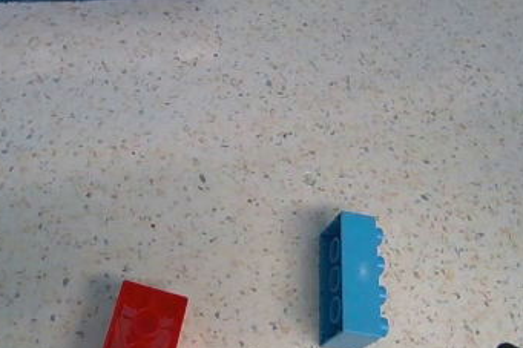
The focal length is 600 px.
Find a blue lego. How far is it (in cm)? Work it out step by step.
Location: (353, 296)
Opposite edges: (321, 282), (379, 282)
Apparent span = 379 − 321 = 58 px
Actual span ≈ 3.0 cm
Distance from the camera = focal length × actual span / apparent span = 600 × 3.0 / 58 = 31.0 cm
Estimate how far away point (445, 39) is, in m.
0.434
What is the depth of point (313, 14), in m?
0.422
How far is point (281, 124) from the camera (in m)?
0.369
